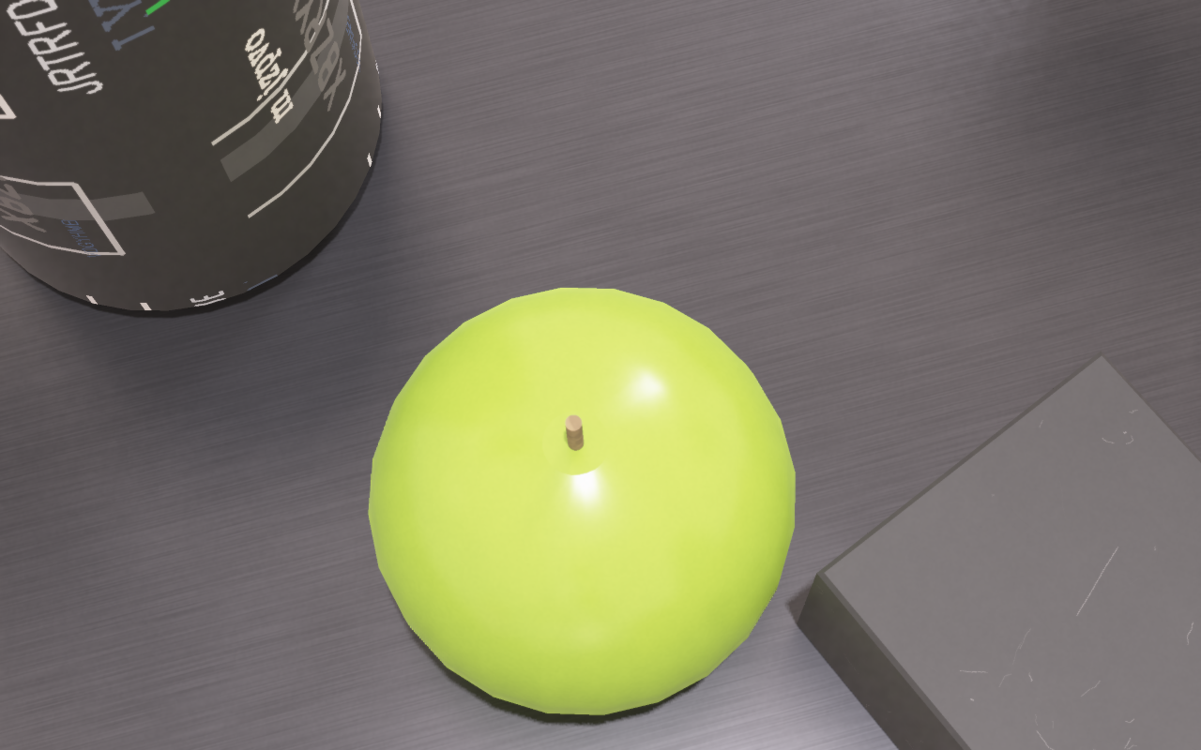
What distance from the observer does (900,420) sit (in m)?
0.350

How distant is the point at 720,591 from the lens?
28.7cm

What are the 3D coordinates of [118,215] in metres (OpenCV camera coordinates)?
(-0.081, -0.027, 0.313)

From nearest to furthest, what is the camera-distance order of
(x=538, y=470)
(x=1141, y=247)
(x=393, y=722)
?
(x=538, y=470), (x=393, y=722), (x=1141, y=247)

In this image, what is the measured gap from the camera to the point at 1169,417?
34.9 centimetres

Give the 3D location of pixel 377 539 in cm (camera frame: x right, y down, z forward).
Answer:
(-3.6, 2.7, 30.2)

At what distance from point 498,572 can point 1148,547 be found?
0.105 metres

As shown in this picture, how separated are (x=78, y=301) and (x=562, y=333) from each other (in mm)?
119

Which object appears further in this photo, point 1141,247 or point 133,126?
point 1141,247

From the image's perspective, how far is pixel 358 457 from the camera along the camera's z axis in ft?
1.148

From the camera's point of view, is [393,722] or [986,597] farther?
[393,722]

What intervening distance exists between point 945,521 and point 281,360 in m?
0.133

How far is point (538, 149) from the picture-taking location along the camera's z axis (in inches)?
14.57

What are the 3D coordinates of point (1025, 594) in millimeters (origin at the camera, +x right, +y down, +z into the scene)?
(68, 35, 295)

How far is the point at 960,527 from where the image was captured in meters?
0.299

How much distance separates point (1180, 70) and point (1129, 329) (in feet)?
0.189

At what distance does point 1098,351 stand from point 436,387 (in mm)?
135

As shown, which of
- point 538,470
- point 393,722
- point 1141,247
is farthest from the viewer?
point 1141,247

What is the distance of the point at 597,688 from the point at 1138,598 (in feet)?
0.286

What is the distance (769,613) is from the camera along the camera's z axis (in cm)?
33.9

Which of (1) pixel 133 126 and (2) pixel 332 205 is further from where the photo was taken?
(2) pixel 332 205

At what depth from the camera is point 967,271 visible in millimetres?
360

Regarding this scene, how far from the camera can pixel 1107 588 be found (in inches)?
11.63
